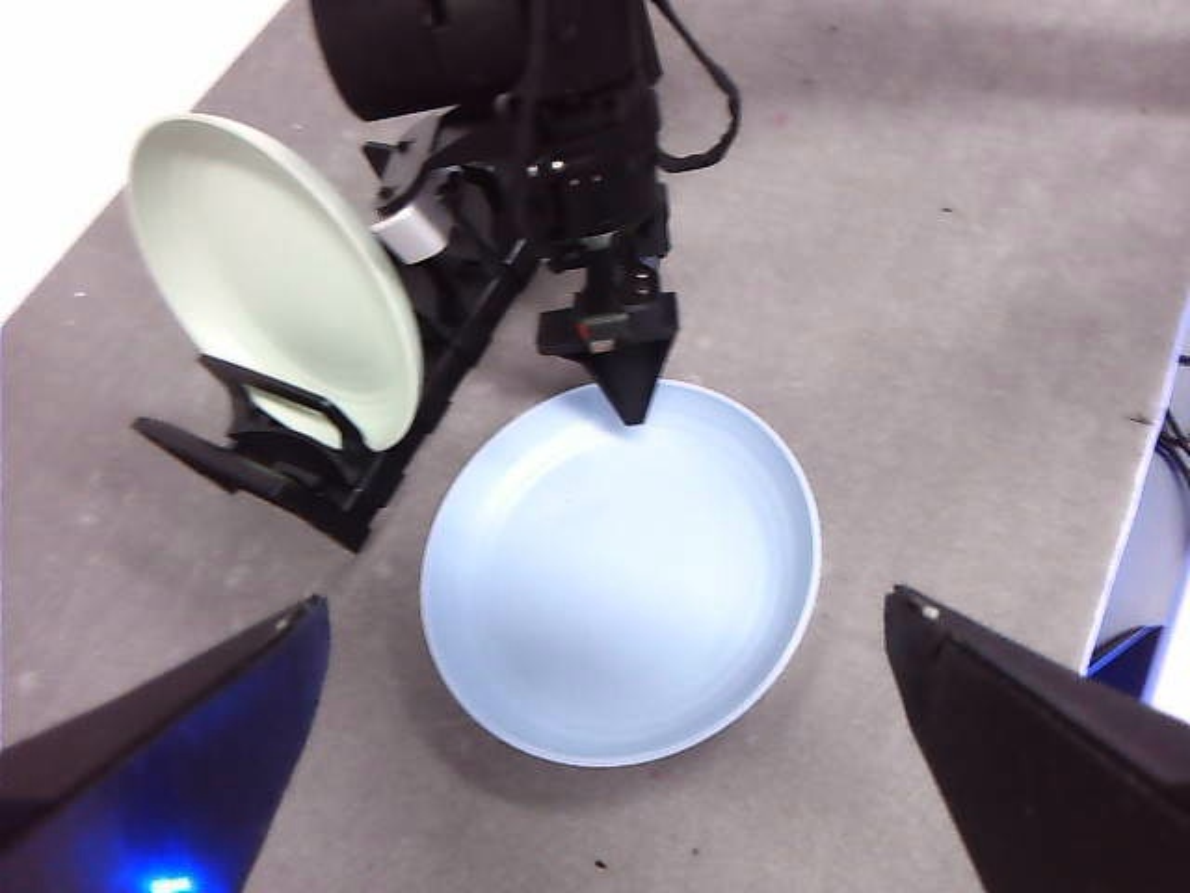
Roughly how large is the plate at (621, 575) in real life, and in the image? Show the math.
Actual span: about 20.0 cm
Edges: (423, 573), (819, 573)
Span in pixels = 819 - 423 = 396 px
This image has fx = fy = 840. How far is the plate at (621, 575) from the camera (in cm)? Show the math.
Distance = focal length * actual span / span in pixels = 840 * 20.0 / 396 = 42.4 cm
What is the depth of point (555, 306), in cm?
53.5
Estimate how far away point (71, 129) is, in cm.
68.7
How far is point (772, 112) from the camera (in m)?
0.561
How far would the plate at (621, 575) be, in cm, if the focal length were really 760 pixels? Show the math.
Distance = focal length * actual span / span in pixels = 760 * 20.0 / 396 = 38.4 cm
